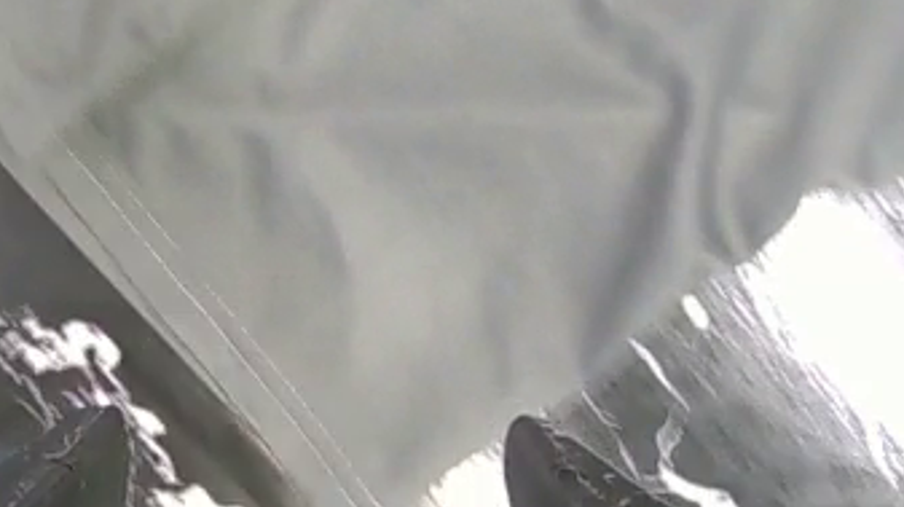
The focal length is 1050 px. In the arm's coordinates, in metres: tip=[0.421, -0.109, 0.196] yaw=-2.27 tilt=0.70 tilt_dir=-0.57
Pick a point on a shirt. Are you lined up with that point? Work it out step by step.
Shirt: pixel (540, 4)
Where the gripper would land if lowered vertically: (385, 264)
Gap right in the image ≈ 0.045 m
Gap up in the image ≈ 0.081 m
Image right, in the arm's axes = (cos(yaw), sin(yaw)) = (cos(-2.27), sin(-2.27)) = (-0.644, -0.765)
Image up, in the arm's axes = (-sin(yaw), cos(yaw)) = (0.765, -0.644)
Move = gap right × image right + gap up × image up = 0.045 × (-0.644, -0.765) + 0.081 × (0.765, -0.644) = (0.033, -0.087) m
Target = tip + move = (0.421, -0.109) + (0.033, -0.087) = (0.454, -0.196) m
Length of the move = √(0.033² + (-0.087)²) = 0.093 m
Lined up (within 0.02 m)? 0.093 ≥ 0.02, so no
